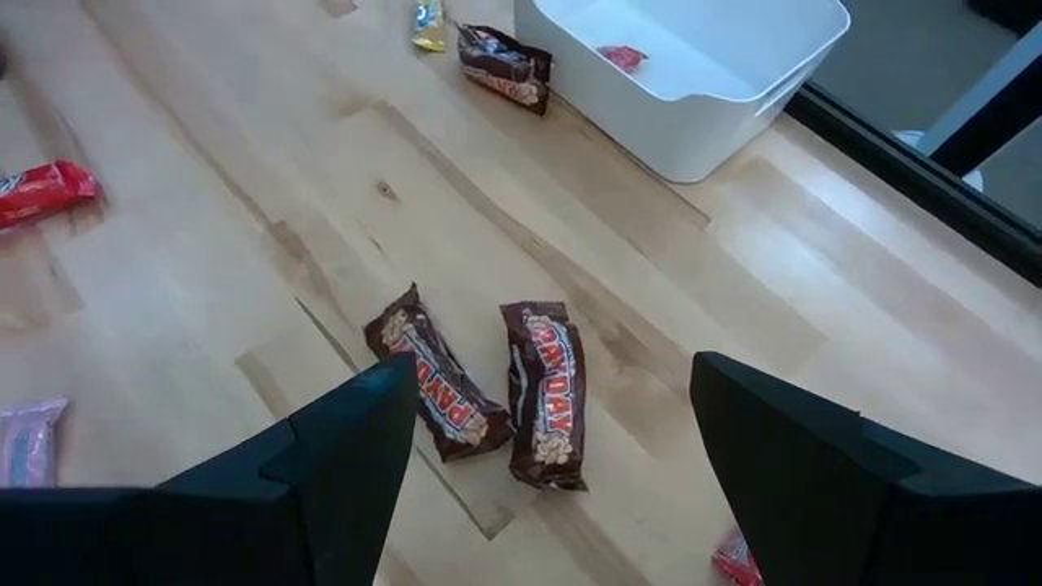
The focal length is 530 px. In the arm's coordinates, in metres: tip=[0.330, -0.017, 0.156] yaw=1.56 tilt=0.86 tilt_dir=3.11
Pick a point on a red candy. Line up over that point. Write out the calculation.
Red candy: pixel (56, 186)
Spot straight below the gripper: (531, 499)
Error right in the image ≈ -0.276 m
Error up in the image ≈ 0.164 m
Image right, in the arm's axes = (cos(yaw), sin(yaw)) = (cos(1.56), sin(1.56)) = (0.011, 1.000)
Image up, in the arm's axes = (-sin(yaw), cos(yaw)) = (-1.000, 0.011)
Move = error right * image right + error up * image up = -0.276 * (0.011, 1.000) + 0.164 * (-1.000, 0.011) = (-0.167, -0.274) m
Target = tip + move = (0.330, -0.017) + (-0.167, -0.274) = (0.163, -0.291) m
Distance to move = sqrt((-0.167)^2 + (-0.274)^2) = 0.321 m
Already lined up (within 0.02 m)? 0.321 >= 0.02, so no
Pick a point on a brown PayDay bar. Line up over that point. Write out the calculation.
Brown PayDay bar: pixel (468, 422)
Spot straight below the gripper: (531, 499)
Error right in the image ≈ -0.030 m
Error up in the image ≈ 0.031 m
Image right, in the arm's axes = (cos(yaw), sin(yaw)) = (cos(1.56), sin(1.56)) = (0.011, 1.000)
Image up, in the arm's axes = (-sin(yaw), cos(yaw)) = (-1.000, 0.011)
Move = error right * image right + error up * image up = -0.030 * (0.011, 1.000) + 0.031 * (-1.000, 0.011) = (-0.031, -0.030) m
Target = tip + move = (0.330, -0.017) + (-0.031, -0.030) = (0.299, -0.047) m
Distance to move = sqrt((-0.031)^2 + (-0.030)^2) = 0.043 m
Already lined up (within 0.02 m)? 0.043 >= 0.02, so no
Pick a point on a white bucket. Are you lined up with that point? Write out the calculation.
White bucket: pixel (736, 51)
Spot straight below the gripper: (531, 499)
Error right in the image ≈ 0.155 m
Error up in the image ≈ 0.314 m
Image right, in the arm's axes = (cos(yaw), sin(yaw)) = (cos(1.56), sin(1.56)) = (0.011, 1.000)
Image up, in the arm's axes = (-sin(yaw), cos(yaw)) = (-1.000, 0.011)
Move = error right * image right + error up * image up = 0.155 * (0.011, 1.000) + 0.314 * (-1.000, 0.011) = (-0.312, 0.158) m
Target = tip + move = (0.330, -0.017) + (-0.312, 0.158) = (0.018, 0.141) m
Distance to move = sqrt((-0.312)^2 + 0.158^2) = 0.350 m
Lined up (within 0.02 m)? 0.350 >= 0.02, so no
